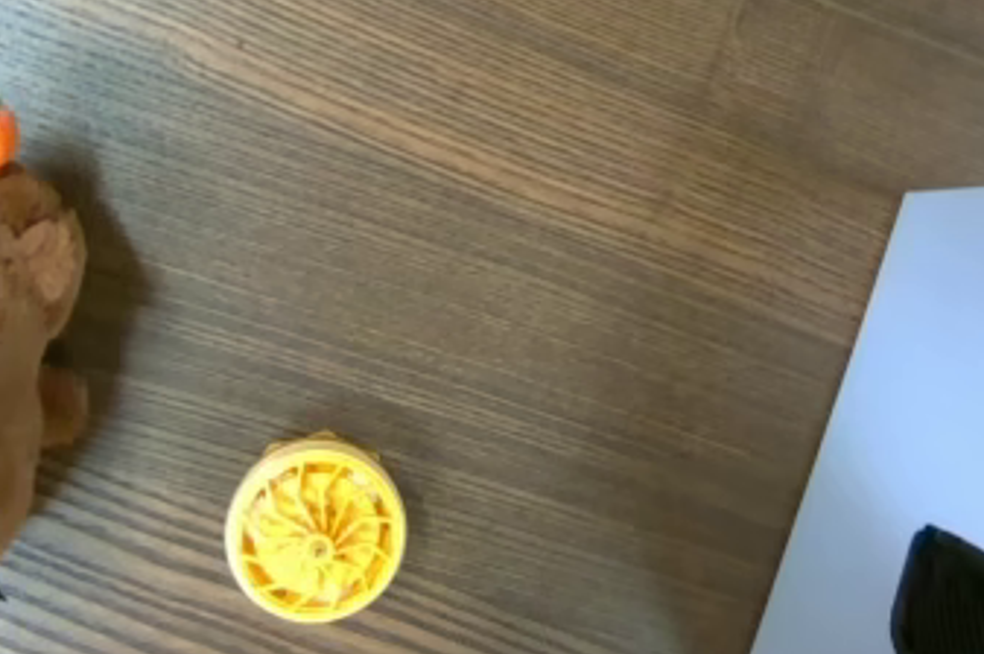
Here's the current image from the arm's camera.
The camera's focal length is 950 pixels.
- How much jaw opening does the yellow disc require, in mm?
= 52
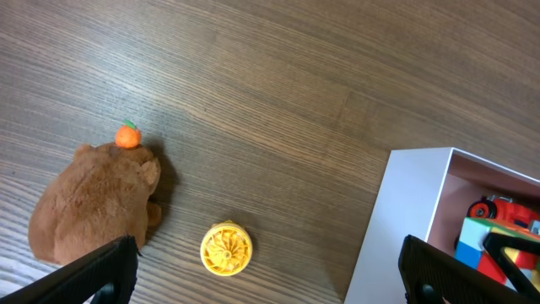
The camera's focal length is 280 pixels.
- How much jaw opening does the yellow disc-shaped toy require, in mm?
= 52
